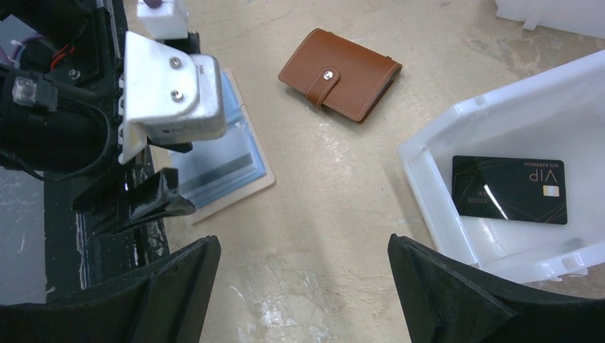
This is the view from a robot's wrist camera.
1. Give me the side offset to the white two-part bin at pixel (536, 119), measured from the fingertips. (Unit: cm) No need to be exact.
20 to the right
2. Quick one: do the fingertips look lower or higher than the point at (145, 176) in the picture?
lower
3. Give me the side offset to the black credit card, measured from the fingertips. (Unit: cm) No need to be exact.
17 to the right
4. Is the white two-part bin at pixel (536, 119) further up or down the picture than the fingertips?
up
